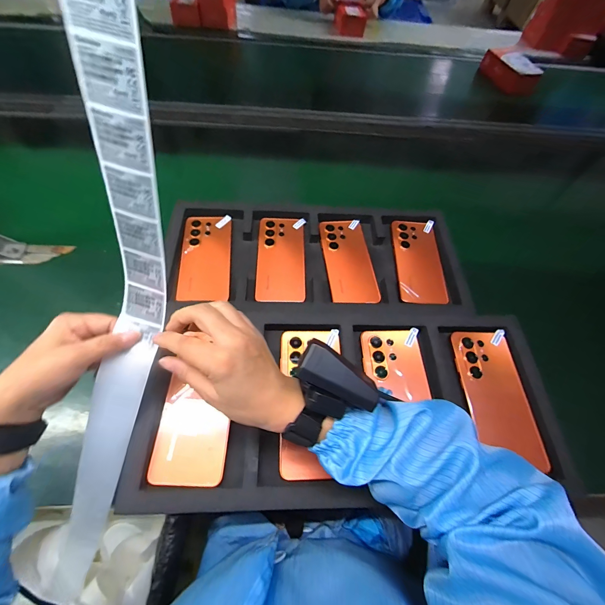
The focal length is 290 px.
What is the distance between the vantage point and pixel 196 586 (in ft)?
0.90

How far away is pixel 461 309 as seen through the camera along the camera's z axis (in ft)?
1.46

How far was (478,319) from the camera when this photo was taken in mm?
410

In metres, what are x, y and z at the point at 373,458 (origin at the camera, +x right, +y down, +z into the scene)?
(0.056, 0.121, 0.229)

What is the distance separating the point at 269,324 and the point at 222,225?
0.741 ft

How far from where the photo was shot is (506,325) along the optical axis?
41.0cm

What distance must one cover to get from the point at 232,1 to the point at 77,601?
1.64 m

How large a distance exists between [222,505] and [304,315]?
235 millimetres

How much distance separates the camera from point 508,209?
1257 mm

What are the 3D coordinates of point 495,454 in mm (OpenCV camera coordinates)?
(153, 121, 234)

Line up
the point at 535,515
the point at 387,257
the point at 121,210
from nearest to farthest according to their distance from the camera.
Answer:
the point at 535,515
the point at 121,210
the point at 387,257

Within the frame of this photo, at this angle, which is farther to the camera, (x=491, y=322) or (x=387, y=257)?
(x=387, y=257)

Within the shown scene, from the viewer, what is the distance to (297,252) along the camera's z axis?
1.626 feet

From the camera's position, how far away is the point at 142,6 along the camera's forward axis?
964 millimetres

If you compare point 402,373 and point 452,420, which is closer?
point 452,420

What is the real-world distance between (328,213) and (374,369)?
0.953ft

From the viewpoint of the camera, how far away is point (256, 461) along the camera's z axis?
31.0 centimetres

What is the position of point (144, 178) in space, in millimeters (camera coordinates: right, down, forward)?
(-119, -93, 220)

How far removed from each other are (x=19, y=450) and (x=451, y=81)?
147.2 centimetres

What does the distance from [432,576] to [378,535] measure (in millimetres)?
255

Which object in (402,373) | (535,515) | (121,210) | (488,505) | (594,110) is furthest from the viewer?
(594,110)

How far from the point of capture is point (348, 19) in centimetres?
107.6

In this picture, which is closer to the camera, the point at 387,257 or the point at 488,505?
the point at 488,505
